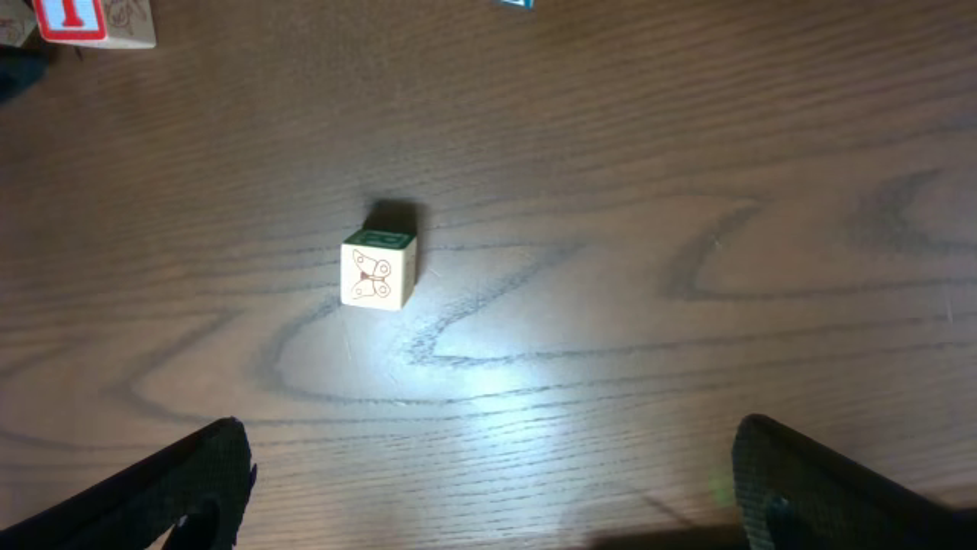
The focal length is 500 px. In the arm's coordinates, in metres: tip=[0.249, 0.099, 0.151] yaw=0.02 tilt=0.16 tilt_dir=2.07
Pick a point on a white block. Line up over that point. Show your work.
White block: at (25, 25)
Spot straight below the gripper: (509, 248)
Gap right in the image ≈ -0.235 m
Gap up in the image ≈ 0.107 m
Image right, in the arm's axes = (cos(yaw), sin(yaw)) = (cos(0.02), sin(0.02)) = (1.000, 0.020)
Image up, in the arm's axes = (-sin(yaw), cos(yaw)) = (-0.020, 1.000)
Move = gap right · image right + gap up · image up = -0.235 · (1.000, 0.020) + 0.107 · (-0.020, 1.000) = (-0.237, 0.102) m
New position = tip + move = (0.249, 0.099) + (-0.237, 0.102) = (0.012, 0.201) m
Length of the move = √((-0.237)² + 0.102²) = 0.258 m
Lined up to begin with (within 0.02 m)? 0.258 ≥ 0.02, so no
